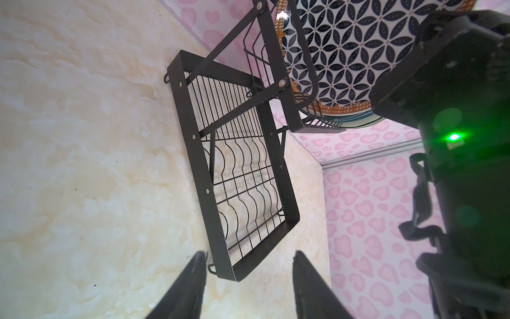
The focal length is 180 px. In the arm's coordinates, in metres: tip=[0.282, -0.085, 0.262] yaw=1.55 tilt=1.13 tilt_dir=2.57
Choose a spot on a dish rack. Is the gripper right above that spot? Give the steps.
Dish rack: pixel (263, 218)
Spot straight below the gripper: (114, 248)
Error right in the picture ≈ 0.328 m
Error up in the picture ≈ 0.063 m
Picture right, in the arm's axes = (cos(yaw), sin(yaw)) = (cos(1.55), sin(1.55)) = (0.021, 1.000)
Picture up, in the arm's axes = (-sin(yaw), cos(yaw)) = (-1.000, 0.021)
Move = error right × picture right + error up × picture up = 0.328 × (0.021, 1.000) + 0.063 × (-1.000, 0.021) = (-0.056, 0.329) m
Goal = tip + move = (0.282, -0.085) + (-0.056, 0.329) = (0.226, 0.244) m
Distance to move = √((-0.056)² + 0.329²) = 0.334 m
Lined up (within 0.02 m)? 0.334 ≥ 0.02, so no
